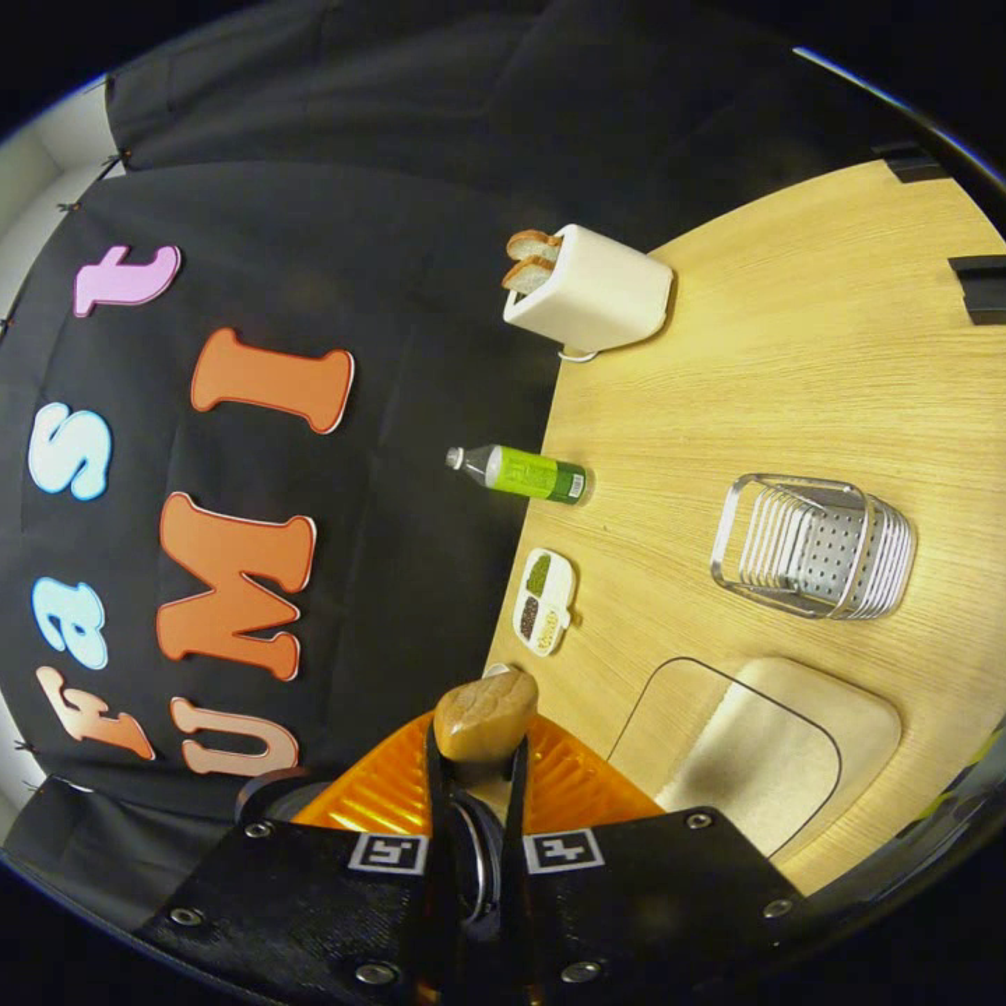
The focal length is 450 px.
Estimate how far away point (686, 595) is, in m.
0.374
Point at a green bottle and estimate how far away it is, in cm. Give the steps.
Pixel: (523, 472)
Edge pixels: (448, 455), (586, 490)
Apparent size = sqrt((586 - 448)^2 + (490 - 455)^2) = 142 px
True size: about 18.6 cm
Distance = focal length * true size / apparent size = 450 * 18.6 / 142 = 58.9 cm
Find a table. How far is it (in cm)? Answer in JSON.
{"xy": [830, 377], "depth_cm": 23.5}
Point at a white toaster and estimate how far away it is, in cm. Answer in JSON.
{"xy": [593, 287], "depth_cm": 40.5}
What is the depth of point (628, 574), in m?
0.472
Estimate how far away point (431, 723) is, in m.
0.125
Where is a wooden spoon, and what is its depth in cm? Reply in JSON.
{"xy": [484, 716], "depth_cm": 10.8}
